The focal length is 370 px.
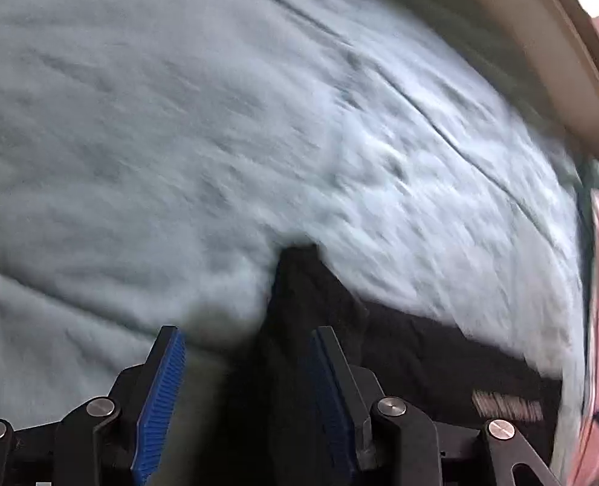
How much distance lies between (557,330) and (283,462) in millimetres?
630

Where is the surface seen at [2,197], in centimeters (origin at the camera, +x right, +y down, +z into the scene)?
(-14.5, -2.3, 14.1)

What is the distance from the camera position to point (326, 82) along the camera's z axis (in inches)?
12.20

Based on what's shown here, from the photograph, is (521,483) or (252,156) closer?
(521,483)

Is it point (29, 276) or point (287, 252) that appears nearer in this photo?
point (29, 276)

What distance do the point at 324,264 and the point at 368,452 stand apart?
193mm

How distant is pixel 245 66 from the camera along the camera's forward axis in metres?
0.25

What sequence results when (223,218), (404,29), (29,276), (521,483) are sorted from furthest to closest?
1. (404,29)
2. (223,218)
3. (29,276)
4. (521,483)

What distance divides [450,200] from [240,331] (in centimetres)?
29.4

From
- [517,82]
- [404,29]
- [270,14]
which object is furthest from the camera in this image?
[517,82]

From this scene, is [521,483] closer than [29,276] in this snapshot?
Yes

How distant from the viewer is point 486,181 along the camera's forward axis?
478 mm

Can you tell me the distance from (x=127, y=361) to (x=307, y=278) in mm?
123

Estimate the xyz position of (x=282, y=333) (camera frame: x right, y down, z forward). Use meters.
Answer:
(-0.009, 0.053, 0.215)

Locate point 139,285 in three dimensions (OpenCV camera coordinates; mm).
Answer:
(-82, 22, 180)

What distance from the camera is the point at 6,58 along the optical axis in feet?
0.49

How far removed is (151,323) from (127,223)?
0.05 meters

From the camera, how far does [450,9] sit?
0.49m

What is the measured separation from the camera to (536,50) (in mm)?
581

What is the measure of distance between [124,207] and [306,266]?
0.12 m

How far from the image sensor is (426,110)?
41.3 centimetres

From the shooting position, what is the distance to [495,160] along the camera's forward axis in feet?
1.68

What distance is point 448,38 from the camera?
496 millimetres
